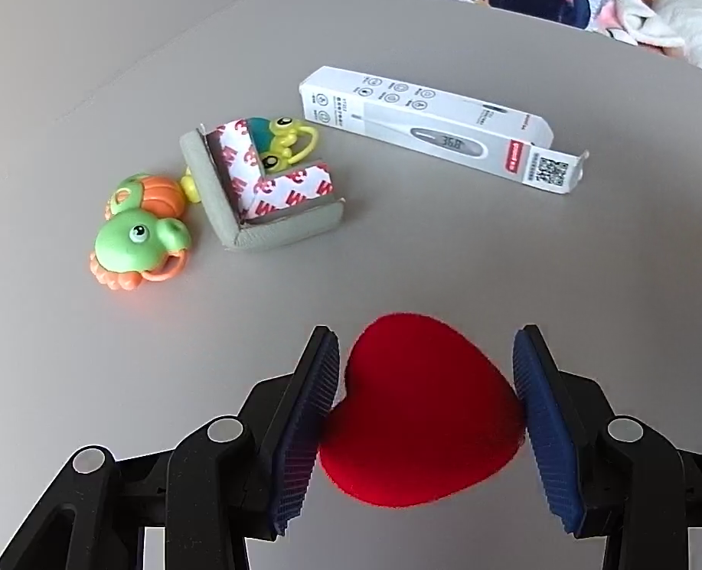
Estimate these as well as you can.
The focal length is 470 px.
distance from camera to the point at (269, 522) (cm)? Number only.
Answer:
7.0
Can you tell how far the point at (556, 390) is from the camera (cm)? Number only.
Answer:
8.6
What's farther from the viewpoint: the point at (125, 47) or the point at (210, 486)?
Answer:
point at (125, 47)
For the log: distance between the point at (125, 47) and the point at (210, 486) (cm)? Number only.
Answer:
42.0
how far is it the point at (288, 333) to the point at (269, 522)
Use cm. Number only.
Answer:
12.8
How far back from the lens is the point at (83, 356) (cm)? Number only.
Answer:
19.8
